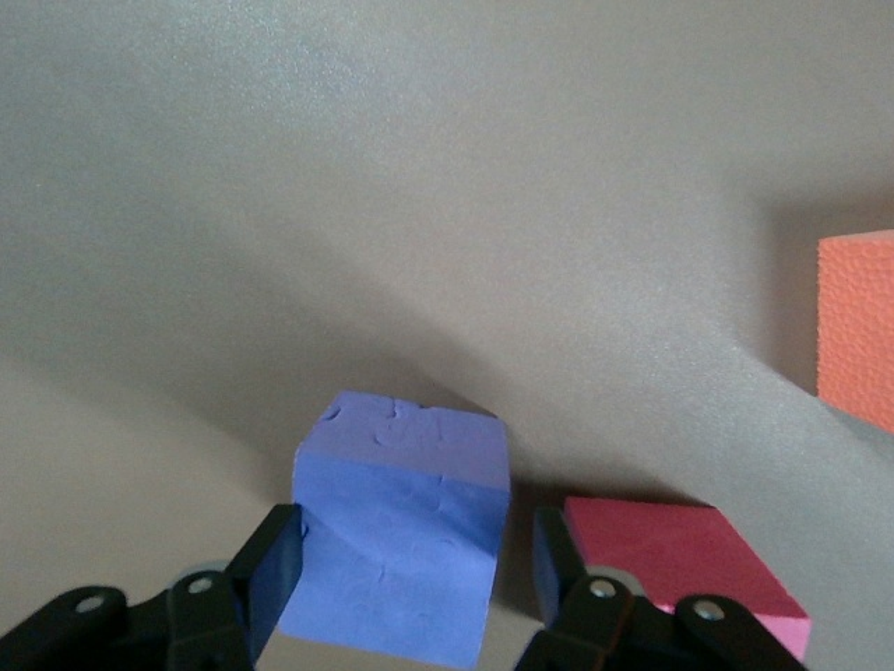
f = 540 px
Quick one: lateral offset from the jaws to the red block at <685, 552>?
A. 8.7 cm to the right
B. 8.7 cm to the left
A.

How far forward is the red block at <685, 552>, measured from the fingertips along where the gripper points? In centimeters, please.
1.1 cm.

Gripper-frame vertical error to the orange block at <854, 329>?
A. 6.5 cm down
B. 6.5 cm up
B.

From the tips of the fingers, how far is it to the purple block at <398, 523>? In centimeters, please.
1.7 cm.

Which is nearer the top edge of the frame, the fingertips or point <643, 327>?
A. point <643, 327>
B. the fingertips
A.

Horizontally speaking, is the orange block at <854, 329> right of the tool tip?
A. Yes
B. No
A.

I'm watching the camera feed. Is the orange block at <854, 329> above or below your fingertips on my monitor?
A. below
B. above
B.

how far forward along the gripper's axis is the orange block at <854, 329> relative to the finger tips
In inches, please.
0.6 in.

